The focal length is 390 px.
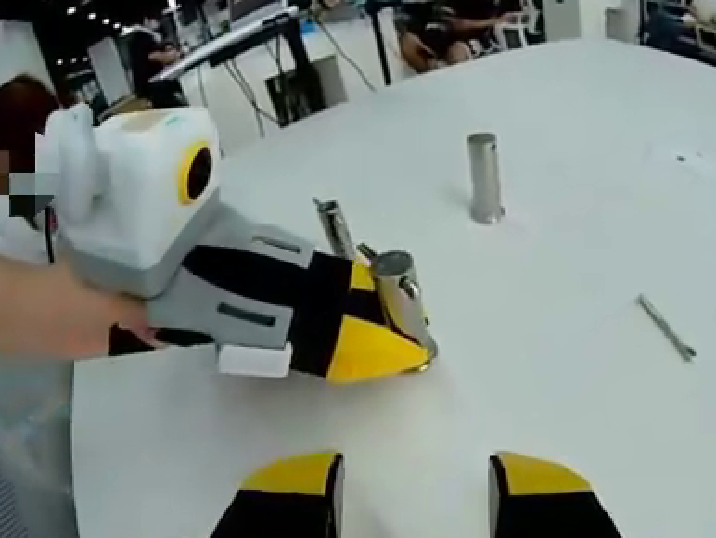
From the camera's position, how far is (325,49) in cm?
190.9

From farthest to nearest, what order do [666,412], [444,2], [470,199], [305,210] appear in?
1. [444,2]
2. [305,210]
3. [470,199]
4. [666,412]

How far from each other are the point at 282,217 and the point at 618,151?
0.336 meters

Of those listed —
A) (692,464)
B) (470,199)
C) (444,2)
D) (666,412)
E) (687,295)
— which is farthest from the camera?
(444,2)

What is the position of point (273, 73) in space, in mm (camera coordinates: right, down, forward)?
(-477, -1061, 1925)

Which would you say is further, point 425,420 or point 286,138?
point 286,138

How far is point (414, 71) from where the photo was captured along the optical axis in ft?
7.075

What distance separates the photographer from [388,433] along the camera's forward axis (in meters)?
0.179

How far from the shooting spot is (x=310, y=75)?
848 mm

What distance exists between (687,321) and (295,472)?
8.60 inches

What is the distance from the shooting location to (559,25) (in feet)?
8.305

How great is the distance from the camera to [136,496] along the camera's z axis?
179 millimetres

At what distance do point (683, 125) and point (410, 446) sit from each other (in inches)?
18.91

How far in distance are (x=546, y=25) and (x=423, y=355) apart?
3637mm

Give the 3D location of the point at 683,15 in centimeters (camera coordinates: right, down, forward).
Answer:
(313.1, -261.8, 226.1)

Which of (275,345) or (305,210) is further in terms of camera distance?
(305,210)

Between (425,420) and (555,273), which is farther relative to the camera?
(555,273)

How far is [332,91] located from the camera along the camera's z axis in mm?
2067

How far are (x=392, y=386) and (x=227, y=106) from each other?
2.019m

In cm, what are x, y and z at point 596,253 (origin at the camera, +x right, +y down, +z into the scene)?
(15.7, -1.2, 22.7)

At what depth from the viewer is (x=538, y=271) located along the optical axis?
22.9cm

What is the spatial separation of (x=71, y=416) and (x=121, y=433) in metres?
0.075

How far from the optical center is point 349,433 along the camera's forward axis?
0.184 metres
